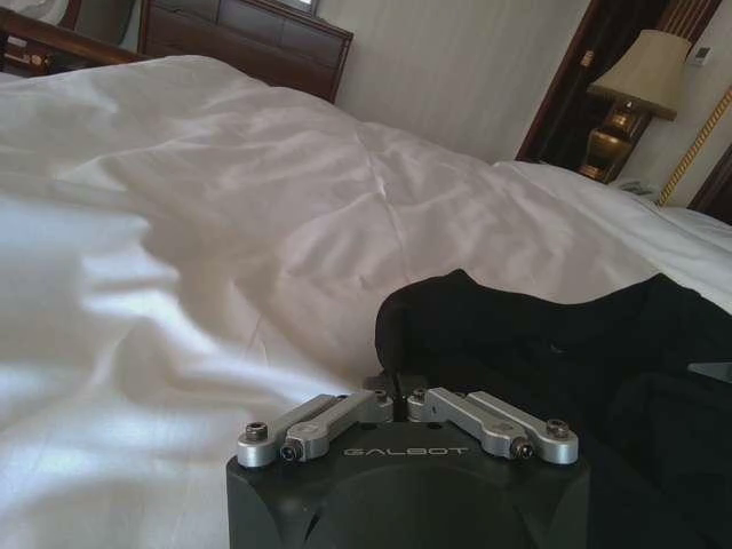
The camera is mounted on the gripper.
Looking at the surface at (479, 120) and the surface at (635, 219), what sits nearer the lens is the surface at (635, 219).
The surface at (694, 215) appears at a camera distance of 169cm.
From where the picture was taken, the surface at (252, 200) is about 47cm away.
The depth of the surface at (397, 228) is 55cm.
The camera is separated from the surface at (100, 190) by 31cm.
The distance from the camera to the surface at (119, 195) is 32cm.
